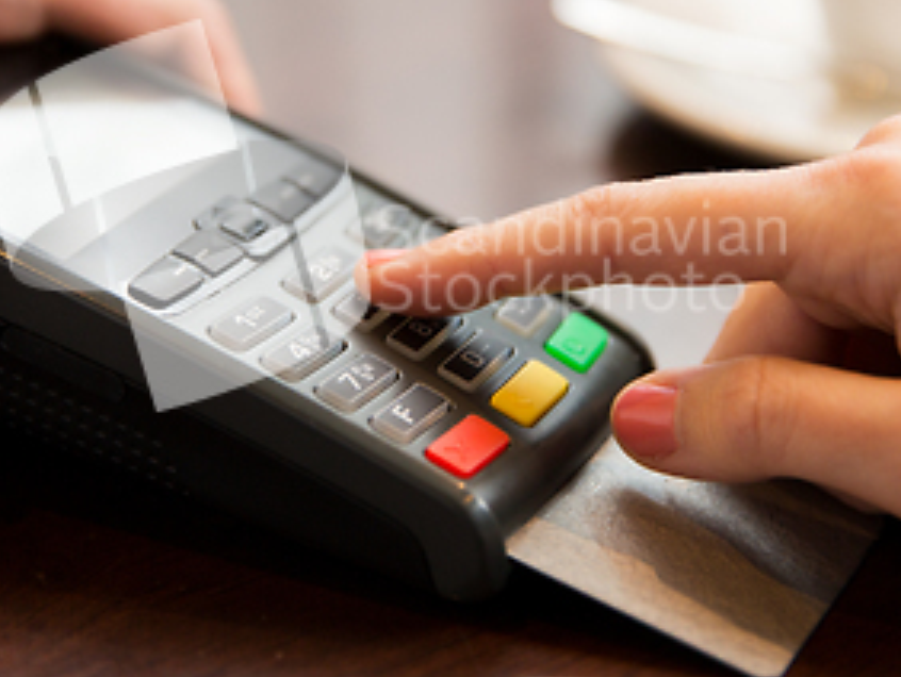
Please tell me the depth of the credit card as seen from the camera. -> Estimated at 30.6 cm.
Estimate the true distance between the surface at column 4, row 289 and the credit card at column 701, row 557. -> Roughly 11.2 cm.
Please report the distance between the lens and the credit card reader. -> About 31.3 cm.
